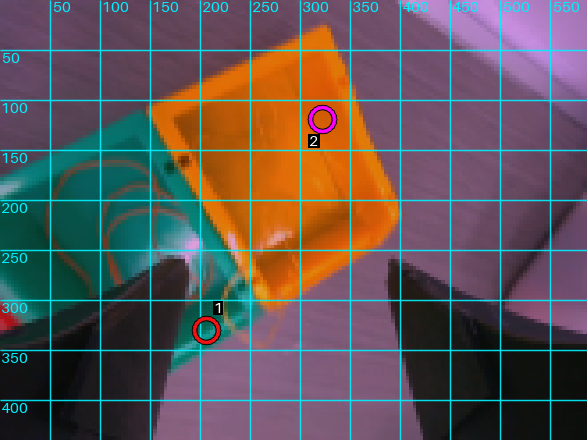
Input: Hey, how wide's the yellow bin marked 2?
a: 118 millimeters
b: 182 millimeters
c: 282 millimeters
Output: a
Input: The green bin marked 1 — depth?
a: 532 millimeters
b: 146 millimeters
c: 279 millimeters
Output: c
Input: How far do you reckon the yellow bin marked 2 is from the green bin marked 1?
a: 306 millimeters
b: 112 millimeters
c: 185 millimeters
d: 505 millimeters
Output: c
